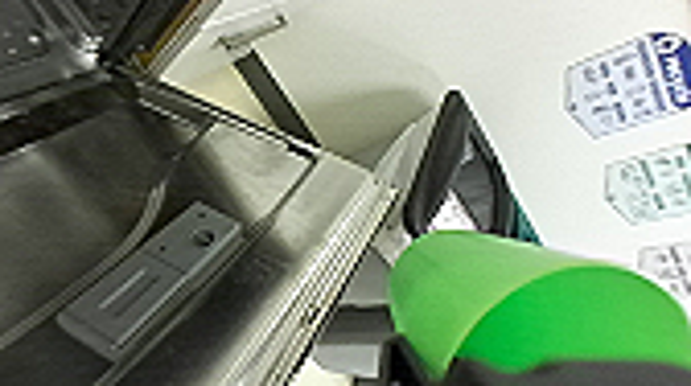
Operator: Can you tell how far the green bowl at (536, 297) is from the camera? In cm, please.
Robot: The camera is 17.7 centimeters from the green bowl at (536, 297).
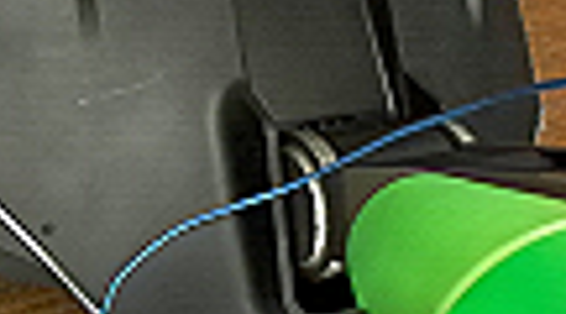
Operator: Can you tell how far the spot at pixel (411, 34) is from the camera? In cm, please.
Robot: The camera is 54.4 centimeters from the spot at pixel (411, 34).
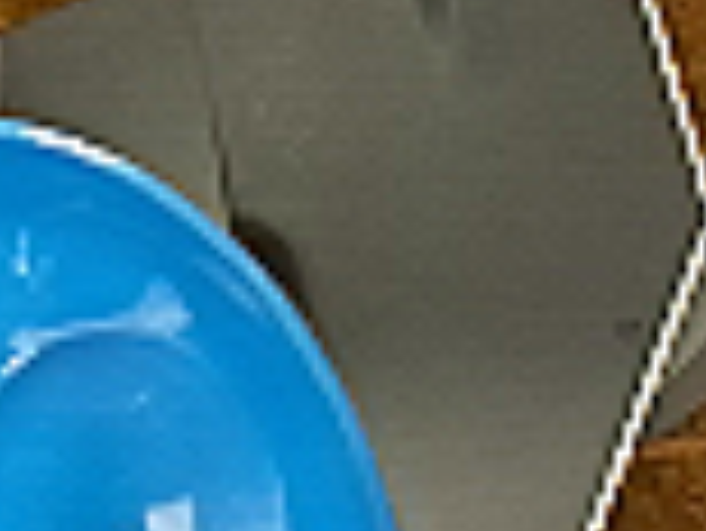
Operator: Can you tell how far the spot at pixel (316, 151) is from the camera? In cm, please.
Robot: The camera is 45.2 centimeters from the spot at pixel (316, 151).
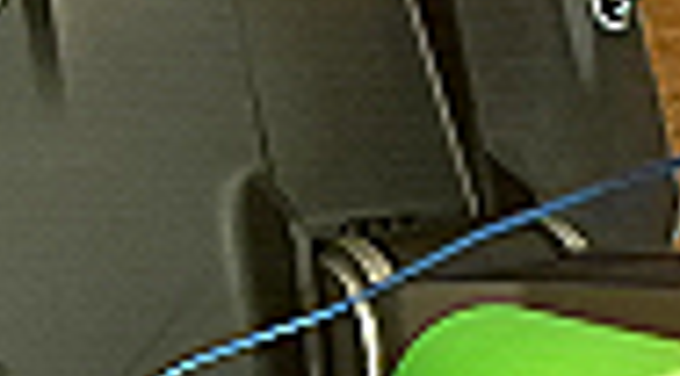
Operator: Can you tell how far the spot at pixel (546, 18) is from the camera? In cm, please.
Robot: The camera is 60.7 centimeters from the spot at pixel (546, 18).
